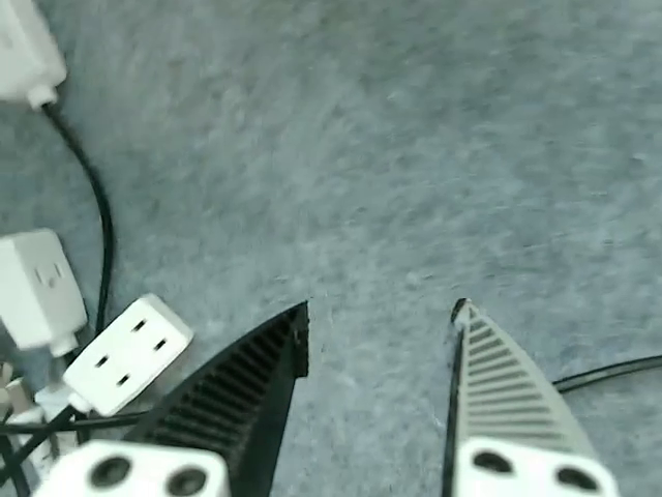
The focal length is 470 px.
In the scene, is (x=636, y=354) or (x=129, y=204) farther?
(x=129, y=204)

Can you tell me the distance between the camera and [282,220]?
0.20 metres

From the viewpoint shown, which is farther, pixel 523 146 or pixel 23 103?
pixel 23 103

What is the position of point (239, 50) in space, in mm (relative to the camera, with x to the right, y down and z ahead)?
(-38, -84, 199)

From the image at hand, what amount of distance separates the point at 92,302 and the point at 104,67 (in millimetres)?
108

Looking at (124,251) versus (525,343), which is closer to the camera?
(525,343)

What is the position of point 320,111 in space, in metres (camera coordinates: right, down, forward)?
(-0.004, -0.057, 0.197)

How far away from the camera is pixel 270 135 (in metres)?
0.20

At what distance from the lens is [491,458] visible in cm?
7.4

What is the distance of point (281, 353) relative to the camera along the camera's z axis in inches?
4.29

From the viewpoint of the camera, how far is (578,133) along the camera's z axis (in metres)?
0.18

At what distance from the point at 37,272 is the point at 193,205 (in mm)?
71

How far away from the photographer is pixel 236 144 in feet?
0.67

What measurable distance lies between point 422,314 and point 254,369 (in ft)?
0.37

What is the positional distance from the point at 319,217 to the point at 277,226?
0.02m

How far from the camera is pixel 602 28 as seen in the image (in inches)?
7.02

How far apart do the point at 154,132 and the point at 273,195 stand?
0.06 metres

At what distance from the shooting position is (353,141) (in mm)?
196

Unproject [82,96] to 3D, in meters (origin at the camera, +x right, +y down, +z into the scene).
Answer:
(-0.112, -0.068, 0.212)

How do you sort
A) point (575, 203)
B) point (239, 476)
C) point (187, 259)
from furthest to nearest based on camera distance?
1. point (187, 259)
2. point (575, 203)
3. point (239, 476)

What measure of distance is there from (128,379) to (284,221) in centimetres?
9.3

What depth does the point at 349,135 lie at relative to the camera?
0.20 meters

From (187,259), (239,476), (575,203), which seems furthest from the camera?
(187,259)
